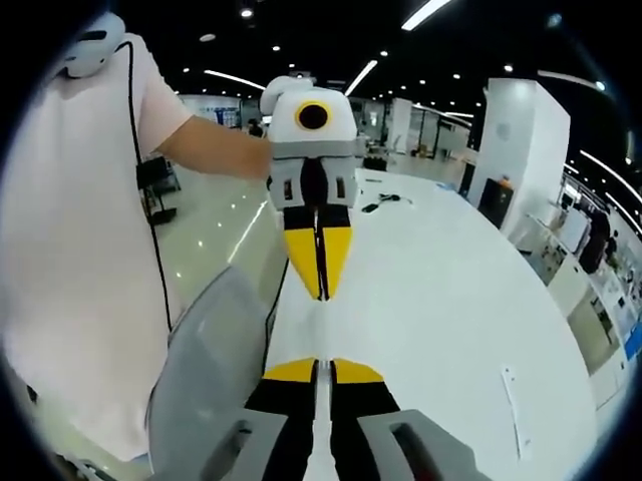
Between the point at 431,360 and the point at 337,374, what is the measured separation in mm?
432

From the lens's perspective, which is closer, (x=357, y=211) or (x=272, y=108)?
(x=272, y=108)

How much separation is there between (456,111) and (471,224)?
6.083 m

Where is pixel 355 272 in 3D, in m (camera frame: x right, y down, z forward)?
(0.100, 0.042, 0.625)

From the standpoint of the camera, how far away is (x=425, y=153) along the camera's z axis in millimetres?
5418

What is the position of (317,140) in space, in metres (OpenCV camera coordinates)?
(-0.004, -0.101, 0.163)

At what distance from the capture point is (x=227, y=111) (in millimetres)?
4989

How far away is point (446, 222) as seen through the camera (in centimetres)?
94.9

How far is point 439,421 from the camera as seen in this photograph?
278 mm

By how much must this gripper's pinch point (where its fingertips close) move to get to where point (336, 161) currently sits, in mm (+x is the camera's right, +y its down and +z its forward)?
(2, -143, 52)

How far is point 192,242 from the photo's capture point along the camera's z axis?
2.324 m

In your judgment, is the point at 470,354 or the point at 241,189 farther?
the point at 241,189

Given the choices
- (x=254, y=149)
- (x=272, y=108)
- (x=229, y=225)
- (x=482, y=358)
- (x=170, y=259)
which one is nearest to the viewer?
(x=272, y=108)

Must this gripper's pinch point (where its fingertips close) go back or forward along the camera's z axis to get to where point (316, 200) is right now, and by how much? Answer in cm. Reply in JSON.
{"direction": "forward", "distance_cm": 4.1}

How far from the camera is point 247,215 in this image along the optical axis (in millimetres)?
2897

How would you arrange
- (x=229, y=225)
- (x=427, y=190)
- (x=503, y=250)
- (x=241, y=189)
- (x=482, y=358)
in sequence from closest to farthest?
1. (x=482, y=358)
2. (x=503, y=250)
3. (x=427, y=190)
4. (x=229, y=225)
5. (x=241, y=189)

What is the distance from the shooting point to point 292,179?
0.168 metres

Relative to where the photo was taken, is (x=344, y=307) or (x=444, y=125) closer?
(x=344, y=307)

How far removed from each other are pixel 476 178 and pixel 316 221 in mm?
3513

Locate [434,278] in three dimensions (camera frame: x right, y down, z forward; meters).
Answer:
(0.366, 0.066, 0.618)

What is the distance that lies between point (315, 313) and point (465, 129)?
6871 mm

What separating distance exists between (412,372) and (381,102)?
22.875 feet

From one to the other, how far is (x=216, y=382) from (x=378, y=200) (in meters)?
1.065

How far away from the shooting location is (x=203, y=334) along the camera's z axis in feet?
1.000

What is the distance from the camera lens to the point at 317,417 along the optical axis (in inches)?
12.05

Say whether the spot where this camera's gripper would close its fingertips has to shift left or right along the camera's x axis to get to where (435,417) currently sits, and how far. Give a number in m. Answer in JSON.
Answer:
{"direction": "right", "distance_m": 0.216}

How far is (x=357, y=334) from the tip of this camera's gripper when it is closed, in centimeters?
35.7
